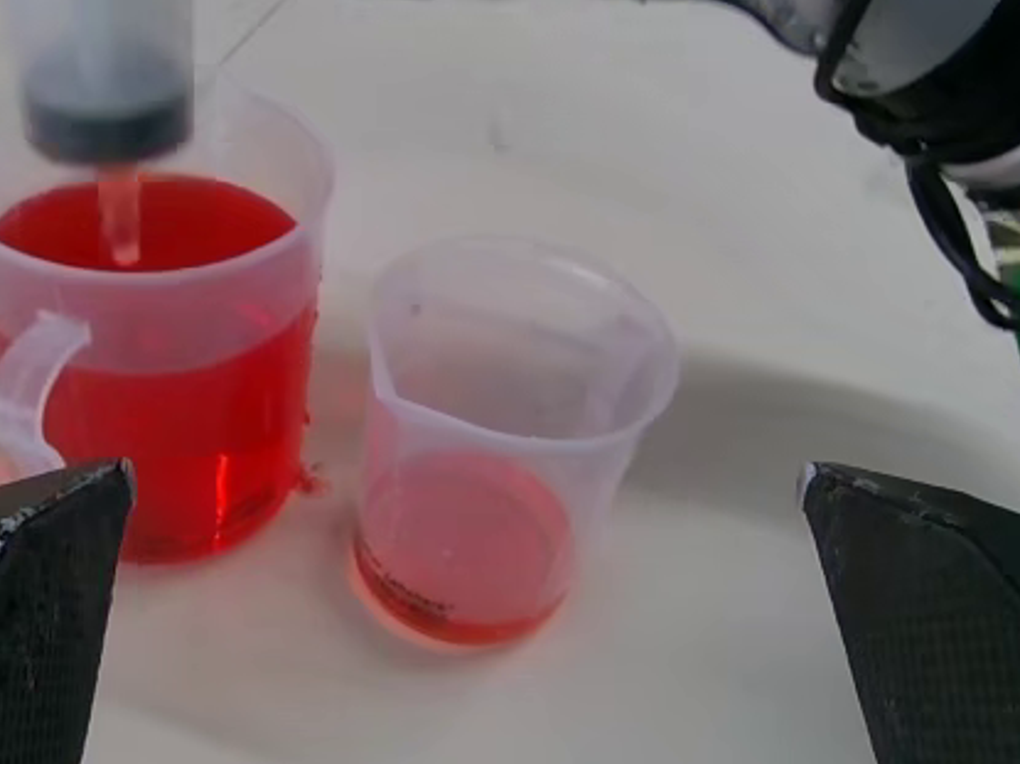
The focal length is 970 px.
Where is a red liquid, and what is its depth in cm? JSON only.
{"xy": [463, 546], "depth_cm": 23.3}
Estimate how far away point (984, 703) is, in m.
0.072
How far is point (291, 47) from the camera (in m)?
0.488
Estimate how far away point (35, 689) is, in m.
0.075
